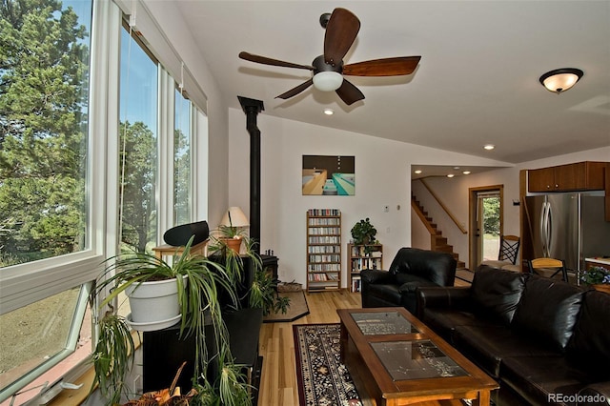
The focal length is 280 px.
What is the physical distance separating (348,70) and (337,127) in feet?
9.40

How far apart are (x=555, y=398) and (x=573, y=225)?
3413 mm

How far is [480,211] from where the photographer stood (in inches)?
256

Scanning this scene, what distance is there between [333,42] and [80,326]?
2.08 m

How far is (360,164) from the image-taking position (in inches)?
199

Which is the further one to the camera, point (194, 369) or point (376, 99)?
point (376, 99)

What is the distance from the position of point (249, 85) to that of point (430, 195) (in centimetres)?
616

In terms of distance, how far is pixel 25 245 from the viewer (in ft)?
3.45

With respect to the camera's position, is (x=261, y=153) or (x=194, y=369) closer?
(x=194, y=369)

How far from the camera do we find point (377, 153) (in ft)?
16.7

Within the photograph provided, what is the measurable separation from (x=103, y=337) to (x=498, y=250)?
7098 mm

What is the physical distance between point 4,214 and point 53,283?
0.32m

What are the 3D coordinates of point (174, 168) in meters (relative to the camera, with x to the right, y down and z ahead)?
(-1.19, -0.32, 2.52)

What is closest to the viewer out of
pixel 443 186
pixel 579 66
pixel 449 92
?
pixel 579 66

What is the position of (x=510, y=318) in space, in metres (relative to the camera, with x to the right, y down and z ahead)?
(1.78, 1.00, 2.39)

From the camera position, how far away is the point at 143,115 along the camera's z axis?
6.36ft

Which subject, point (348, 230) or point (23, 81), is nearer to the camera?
point (23, 81)

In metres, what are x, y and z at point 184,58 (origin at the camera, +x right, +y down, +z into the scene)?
(-1.06, -1.27, 2.42)

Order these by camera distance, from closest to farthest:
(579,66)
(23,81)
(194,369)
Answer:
(23,81) < (194,369) < (579,66)

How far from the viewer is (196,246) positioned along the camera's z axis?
201cm

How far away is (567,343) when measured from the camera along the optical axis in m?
1.92

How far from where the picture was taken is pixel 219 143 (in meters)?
3.98

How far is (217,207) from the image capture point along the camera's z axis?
12.7 ft
